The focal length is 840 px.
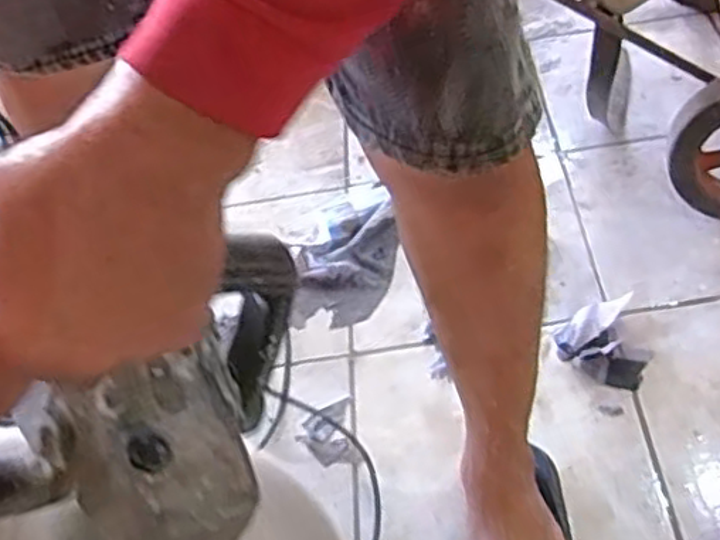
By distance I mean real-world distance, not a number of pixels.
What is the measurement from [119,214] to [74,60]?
0.46 m

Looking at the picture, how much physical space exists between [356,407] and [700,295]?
412mm

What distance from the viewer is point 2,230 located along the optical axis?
313 millimetres

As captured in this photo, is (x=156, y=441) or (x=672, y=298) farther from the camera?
(x=672, y=298)

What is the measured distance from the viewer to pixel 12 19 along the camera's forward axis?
2.245 feet

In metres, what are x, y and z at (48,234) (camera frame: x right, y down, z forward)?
(-0.108, -0.012, 0.309)

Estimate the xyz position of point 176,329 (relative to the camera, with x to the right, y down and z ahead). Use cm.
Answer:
(-7.1, 2.4, 34.1)

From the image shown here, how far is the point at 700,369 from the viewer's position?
85.0 centimetres

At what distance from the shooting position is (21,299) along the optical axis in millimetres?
308

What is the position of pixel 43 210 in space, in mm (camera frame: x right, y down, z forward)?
(-110, -21, 311)

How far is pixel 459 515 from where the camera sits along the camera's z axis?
80.2 centimetres

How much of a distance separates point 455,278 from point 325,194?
0.64 m

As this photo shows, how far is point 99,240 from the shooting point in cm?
31.0

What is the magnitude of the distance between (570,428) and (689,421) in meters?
0.12

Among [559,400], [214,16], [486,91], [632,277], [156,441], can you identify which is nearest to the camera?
[214,16]

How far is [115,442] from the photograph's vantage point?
39.4 centimetres

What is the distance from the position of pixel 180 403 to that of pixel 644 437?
1.821 ft

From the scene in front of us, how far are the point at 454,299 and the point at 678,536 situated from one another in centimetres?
36.6

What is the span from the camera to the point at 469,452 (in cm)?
69.7

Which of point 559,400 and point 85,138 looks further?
point 559,400

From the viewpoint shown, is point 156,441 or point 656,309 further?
point 656,309

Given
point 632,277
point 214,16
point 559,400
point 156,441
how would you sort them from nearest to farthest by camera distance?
point 214,16, point 156,441, point 559,400, point 632,277

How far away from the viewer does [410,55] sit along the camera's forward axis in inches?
16.75
